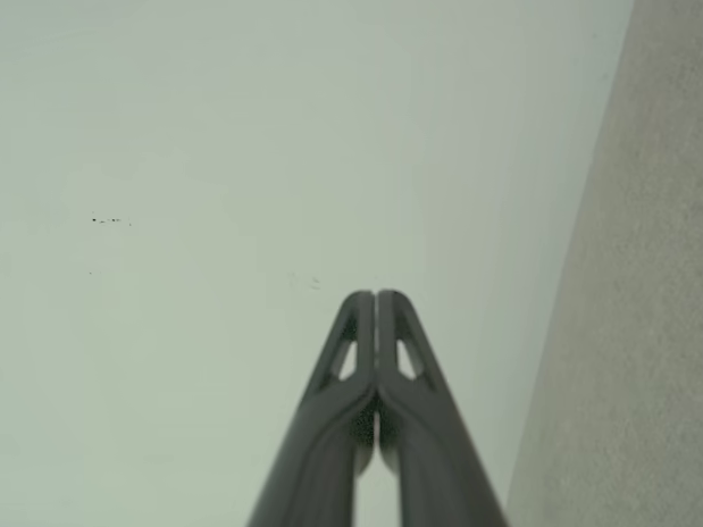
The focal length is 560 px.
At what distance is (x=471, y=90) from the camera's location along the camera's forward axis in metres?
0.561

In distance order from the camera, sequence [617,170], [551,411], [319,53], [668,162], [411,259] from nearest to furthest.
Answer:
1. [668,162]
2. [617,170]
3. [551,411]
4. [319,53]
5. [411,259]

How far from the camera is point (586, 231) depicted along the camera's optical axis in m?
0.380

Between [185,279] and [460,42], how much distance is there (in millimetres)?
422

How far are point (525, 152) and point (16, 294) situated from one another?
647mm

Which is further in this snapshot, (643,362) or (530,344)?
(530,344)

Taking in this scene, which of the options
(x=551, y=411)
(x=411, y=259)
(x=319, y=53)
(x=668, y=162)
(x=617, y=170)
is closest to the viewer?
(x=668, y=162)

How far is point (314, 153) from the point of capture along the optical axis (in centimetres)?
61.7

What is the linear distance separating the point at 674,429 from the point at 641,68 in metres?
0.192

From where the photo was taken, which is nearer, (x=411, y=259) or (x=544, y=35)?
(x=544, y=35)

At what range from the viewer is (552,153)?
23.24 inches

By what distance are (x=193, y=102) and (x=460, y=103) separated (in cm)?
28.0

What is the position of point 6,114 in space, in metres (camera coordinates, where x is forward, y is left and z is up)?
(0.609, 0.371, 0.161)

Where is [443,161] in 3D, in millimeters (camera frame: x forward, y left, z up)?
(607, -101, 112)

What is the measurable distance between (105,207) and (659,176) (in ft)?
1.926

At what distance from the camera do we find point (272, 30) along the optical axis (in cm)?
54.8

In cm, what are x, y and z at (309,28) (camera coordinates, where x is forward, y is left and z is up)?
(54.4, 4.0, 22.8)

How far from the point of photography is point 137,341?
744 mm

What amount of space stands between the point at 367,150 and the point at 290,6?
161 mm

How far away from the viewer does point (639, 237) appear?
0.950 feet

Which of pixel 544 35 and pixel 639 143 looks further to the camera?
pixel 544 35

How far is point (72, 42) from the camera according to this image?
57.2 centimetres

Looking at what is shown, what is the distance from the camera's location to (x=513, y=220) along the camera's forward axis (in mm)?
640
